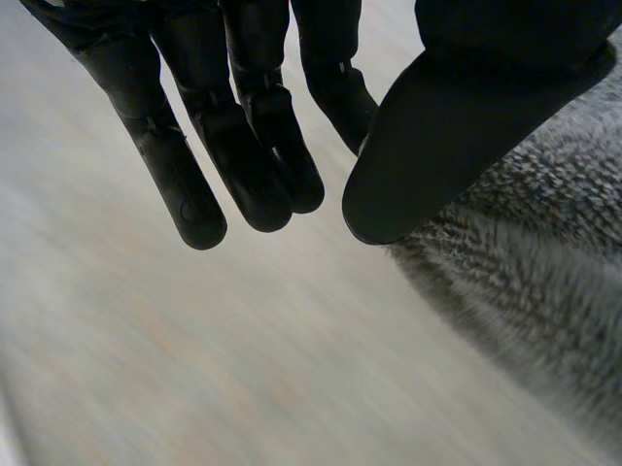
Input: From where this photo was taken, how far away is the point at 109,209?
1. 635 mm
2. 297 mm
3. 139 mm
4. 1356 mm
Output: 1
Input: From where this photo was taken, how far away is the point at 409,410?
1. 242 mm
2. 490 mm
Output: 2
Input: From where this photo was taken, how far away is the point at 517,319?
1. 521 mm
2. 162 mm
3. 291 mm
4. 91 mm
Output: 1
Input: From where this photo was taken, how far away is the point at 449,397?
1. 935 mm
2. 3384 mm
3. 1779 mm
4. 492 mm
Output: 4
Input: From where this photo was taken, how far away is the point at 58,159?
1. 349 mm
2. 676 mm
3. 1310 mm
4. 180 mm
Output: 2
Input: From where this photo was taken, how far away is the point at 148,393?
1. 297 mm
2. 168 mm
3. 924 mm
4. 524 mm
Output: 4
